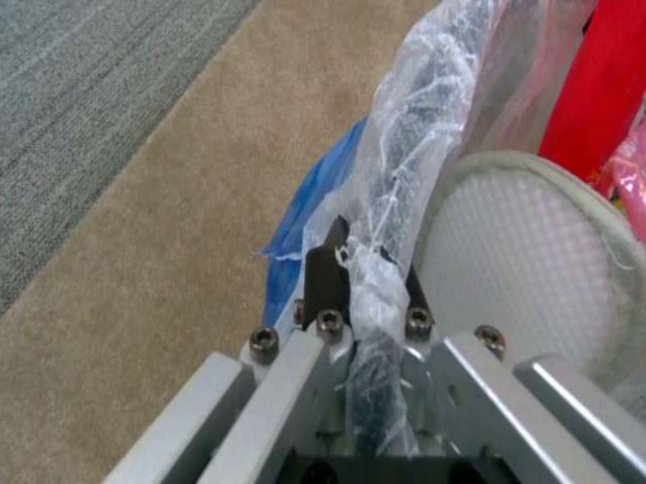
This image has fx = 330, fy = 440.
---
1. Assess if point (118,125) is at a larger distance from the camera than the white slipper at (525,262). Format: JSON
{"estimate": true}
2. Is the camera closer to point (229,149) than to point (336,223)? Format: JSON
{"estimate": false}
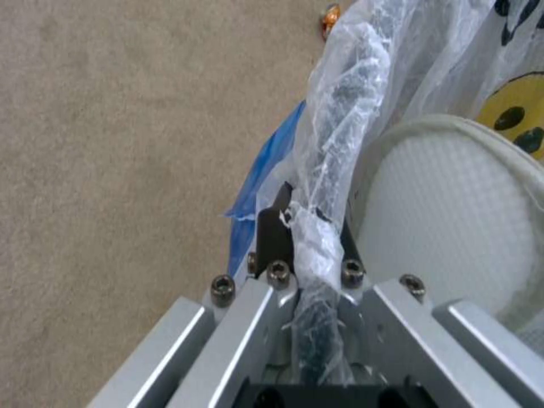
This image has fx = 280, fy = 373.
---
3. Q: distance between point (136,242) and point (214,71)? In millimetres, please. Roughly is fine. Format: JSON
{"estimate_mm": 295}
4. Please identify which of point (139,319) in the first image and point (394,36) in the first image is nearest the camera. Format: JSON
{"estimate": "point (139,319) in the first image"}
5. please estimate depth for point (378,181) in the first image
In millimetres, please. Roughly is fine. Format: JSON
{"estimate_mm": 110}
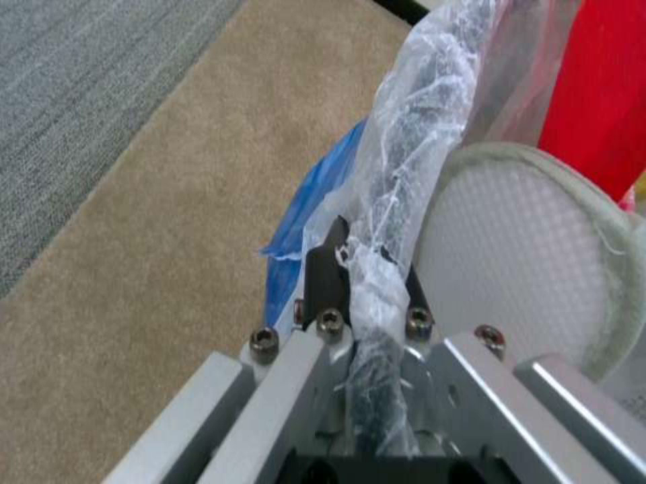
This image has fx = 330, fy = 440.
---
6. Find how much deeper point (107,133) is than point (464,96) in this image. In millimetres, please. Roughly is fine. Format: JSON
{"estimate_mm": 380}
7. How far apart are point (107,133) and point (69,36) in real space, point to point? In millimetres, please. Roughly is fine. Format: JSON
{"estimate_mm": 179}
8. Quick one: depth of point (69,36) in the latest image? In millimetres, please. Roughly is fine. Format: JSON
{"estimate_mm": 539}
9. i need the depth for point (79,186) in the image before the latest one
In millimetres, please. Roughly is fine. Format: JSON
{"estimate_mm": 405}
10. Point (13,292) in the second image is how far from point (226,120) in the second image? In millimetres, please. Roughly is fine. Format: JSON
{"estimate_mm": 357}
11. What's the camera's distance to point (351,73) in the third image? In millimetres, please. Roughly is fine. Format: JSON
{"estimate_mm": 736}
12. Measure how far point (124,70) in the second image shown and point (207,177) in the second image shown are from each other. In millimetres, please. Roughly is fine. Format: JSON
{"estimate_mm": 217}
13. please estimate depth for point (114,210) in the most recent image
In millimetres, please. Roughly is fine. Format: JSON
{"estimate_mm": 434}
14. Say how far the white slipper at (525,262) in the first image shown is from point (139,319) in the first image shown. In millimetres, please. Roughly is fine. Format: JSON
{"estimate_mm": 366}
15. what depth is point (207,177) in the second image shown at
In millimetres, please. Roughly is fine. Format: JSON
{"estimate_mm": 470}
